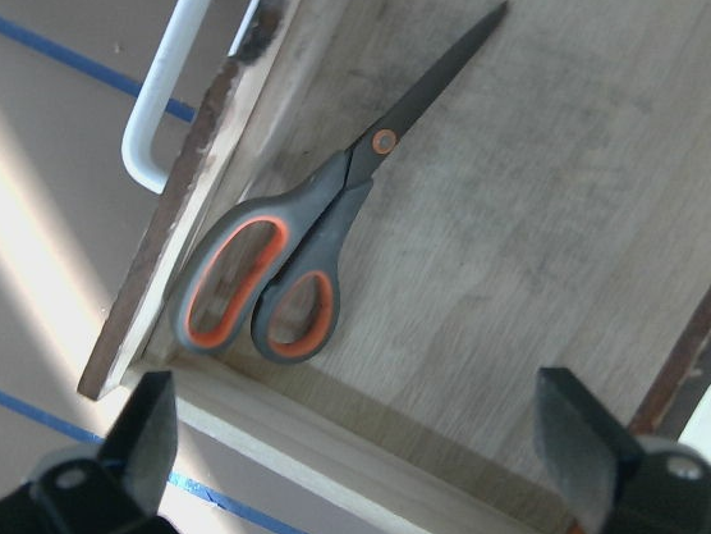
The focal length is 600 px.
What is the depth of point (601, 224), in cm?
25.9
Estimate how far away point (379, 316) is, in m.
0.277
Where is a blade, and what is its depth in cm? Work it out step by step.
Position in the image: (368, 154)
Edges: (347, 176), (487, 14)
Apparent size = sqrt((487 - 347)**2 + (176 - 14)**2) = 214 px
Real size ~ 9.3 cm
Depth = focal length * real size / apparent size = 600 * 9.3 / 214 = 26.1 cm
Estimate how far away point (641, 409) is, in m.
0.193
